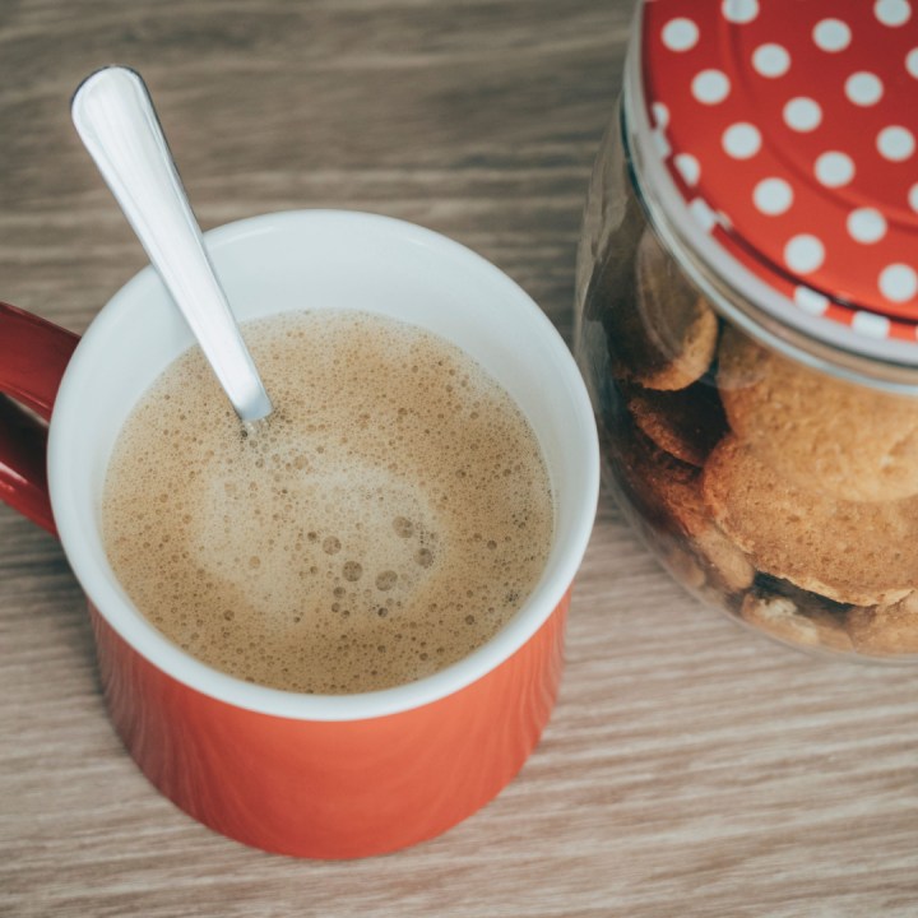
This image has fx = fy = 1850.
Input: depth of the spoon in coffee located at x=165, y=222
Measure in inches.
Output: 11.0
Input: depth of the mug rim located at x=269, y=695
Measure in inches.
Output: 10.4
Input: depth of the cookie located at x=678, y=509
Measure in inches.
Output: 12.4
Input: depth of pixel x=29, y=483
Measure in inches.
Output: 11.6
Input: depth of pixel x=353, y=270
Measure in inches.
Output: 12.3
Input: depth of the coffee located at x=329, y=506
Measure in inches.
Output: 12.2
